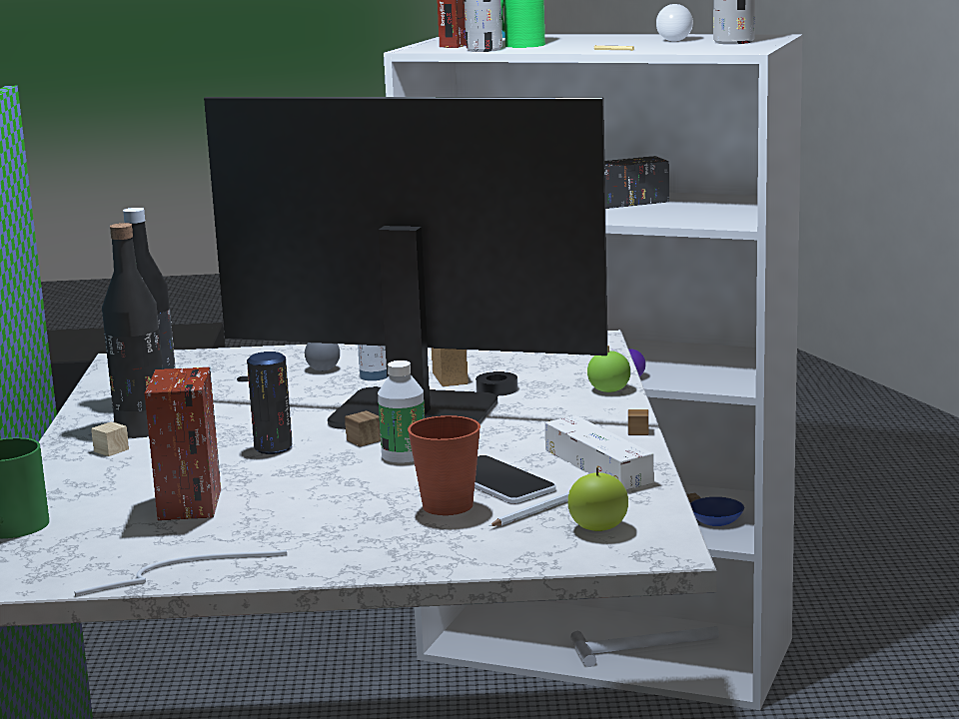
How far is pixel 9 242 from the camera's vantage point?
8.440ft

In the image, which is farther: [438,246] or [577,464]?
[438,246]

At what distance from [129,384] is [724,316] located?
53.01 inches

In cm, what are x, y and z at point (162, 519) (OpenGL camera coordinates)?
(-39.4, -19.9, -206.1)

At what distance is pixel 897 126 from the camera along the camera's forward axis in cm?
471.9

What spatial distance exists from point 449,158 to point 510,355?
19.22 inches

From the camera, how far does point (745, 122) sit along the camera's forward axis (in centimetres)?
313.6

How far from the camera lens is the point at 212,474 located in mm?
2071

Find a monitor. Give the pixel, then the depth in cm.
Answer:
(413,228), 232.0 cm

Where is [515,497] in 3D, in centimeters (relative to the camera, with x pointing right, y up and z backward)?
(4.5, -17.2, -206.7)

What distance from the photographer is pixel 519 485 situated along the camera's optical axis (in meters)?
2.10

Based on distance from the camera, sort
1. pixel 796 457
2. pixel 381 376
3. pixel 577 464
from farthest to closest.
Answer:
1. pixel 796 457
2. pixel 381 376
3. pixel 577 464

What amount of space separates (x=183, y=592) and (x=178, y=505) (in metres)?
0.22

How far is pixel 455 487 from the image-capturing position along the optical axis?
2.03 m

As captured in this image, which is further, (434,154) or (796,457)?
(796,457)

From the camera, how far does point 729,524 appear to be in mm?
3186

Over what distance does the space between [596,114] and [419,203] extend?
28.5 centimetres

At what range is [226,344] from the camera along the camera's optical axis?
5.67 metres
